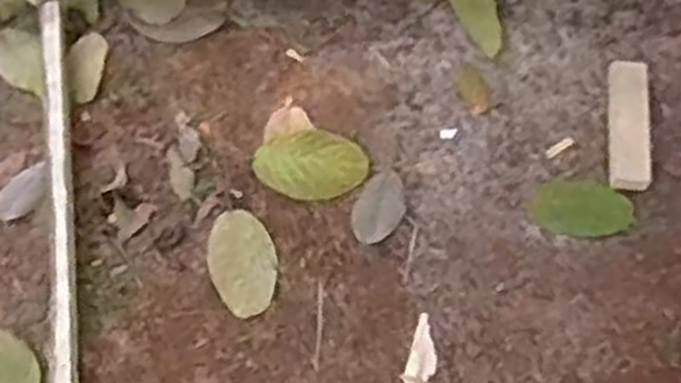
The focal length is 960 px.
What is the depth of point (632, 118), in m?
1.58
